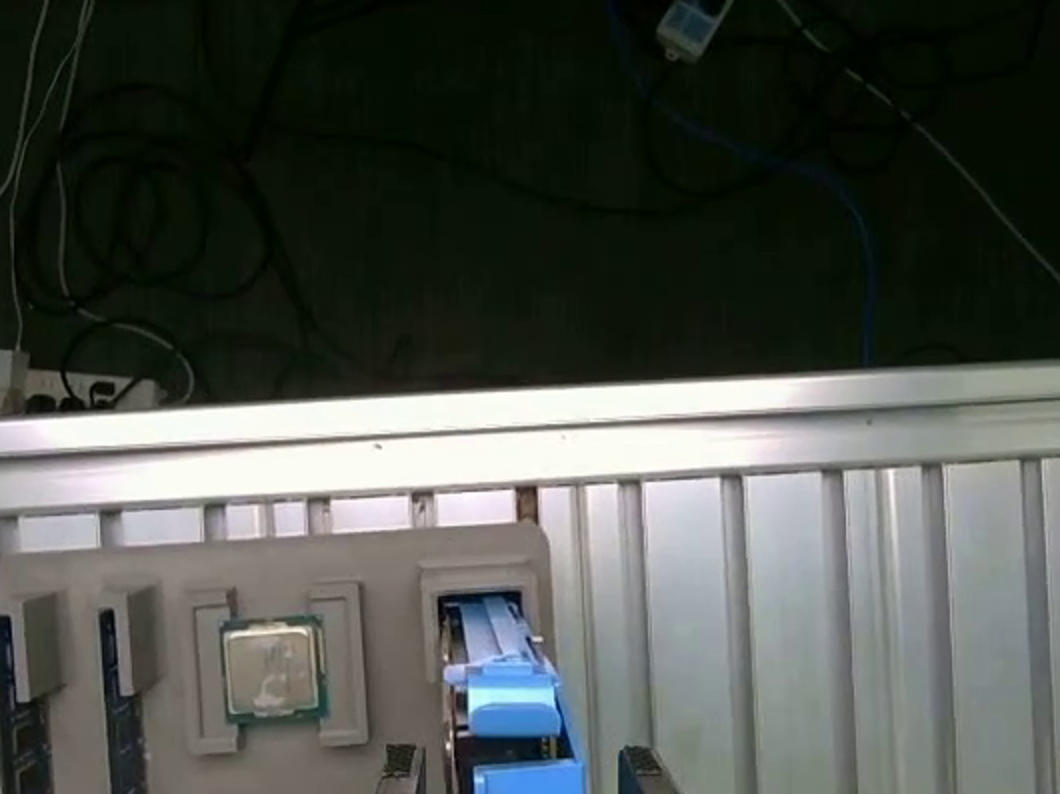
When rendering a z-buffer whose values increase with distance from the camera, which has the larger value, the disk at x=519, y=785 or the processor at x=273, y=673?
[1] the processor
[2] the disk
=> [1]
Tallying items from right to left across the image, does the disk at x=519, y=785 get tallied before the processor at x=273, y=673?
[1] no
[2] yes
=> [2]
At a constant speed, which of the processor at x=273, y=673 or the disk at x=519, y=785 would the camera reach sooner if heading straight for it?
[1] the disk
[2] the processor
=> [1]
If the processor at x=273, y=673 were pulled directly toward the disk at x=519, y=785, would it move to the right or left in the image?
[1] right
[2] left
=> [1]
